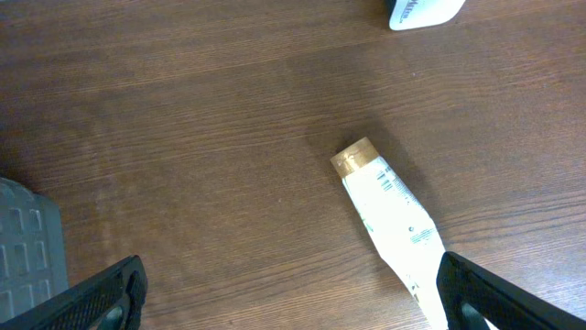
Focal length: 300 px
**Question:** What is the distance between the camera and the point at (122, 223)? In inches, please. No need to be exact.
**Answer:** About 13 inches from the camera.

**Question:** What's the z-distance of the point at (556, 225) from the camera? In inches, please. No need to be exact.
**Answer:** 14 inches.

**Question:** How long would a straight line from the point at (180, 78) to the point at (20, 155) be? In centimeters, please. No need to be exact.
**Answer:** 21 centimeters or so.

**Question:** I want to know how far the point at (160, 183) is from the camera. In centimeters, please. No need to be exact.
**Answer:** Its depth is about 35 centimeters.

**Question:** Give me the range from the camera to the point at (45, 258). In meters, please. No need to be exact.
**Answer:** Close to 0.29 meters.

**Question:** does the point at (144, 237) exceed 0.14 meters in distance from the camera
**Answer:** yep

